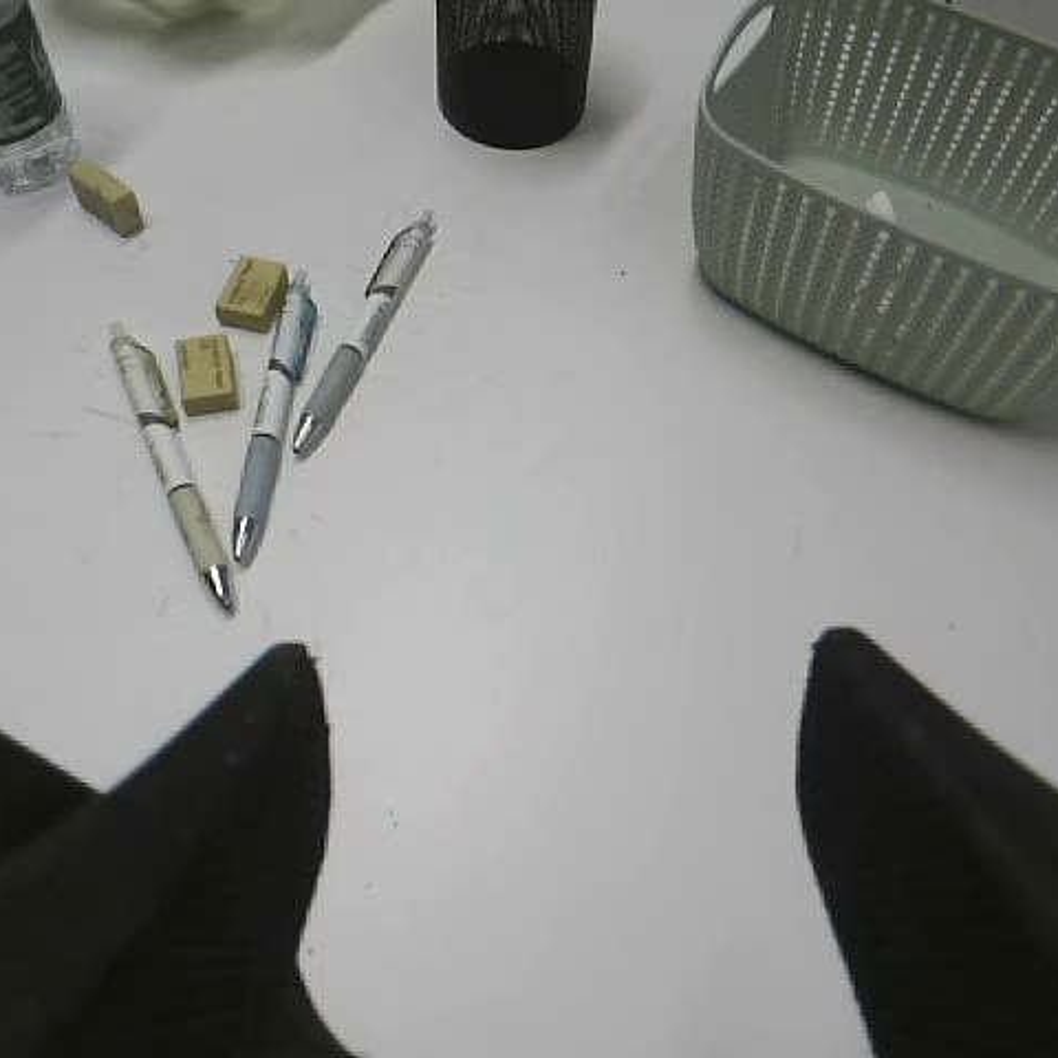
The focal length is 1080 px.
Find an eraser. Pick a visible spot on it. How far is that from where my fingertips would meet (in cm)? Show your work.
Where the fingertips would meet: at (569, 714), depth ≈ 12.1 cm
Eraser: at (254, 292), depth ≈ 46.7 cm
Forward = object depth - fingertip depth = 46.7 - 12.1 = 34.6 cm
Right of the fingertips ≈ -13.9 cm
Down from the fingertips ≈ -11.0 cm
Total distance = sqrt(forward^2 + right^2 + down^2) = sqrt(34.6^2 + (-13.9)^2 + (-11.0)^2) = 38.9 cm
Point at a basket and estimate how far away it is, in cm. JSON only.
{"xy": [935, 197], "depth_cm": 54.8}
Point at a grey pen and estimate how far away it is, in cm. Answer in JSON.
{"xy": [406, 254], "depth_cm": 49.3}
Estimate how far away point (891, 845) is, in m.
0.095
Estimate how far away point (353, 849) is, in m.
0.356
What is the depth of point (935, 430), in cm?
47.3
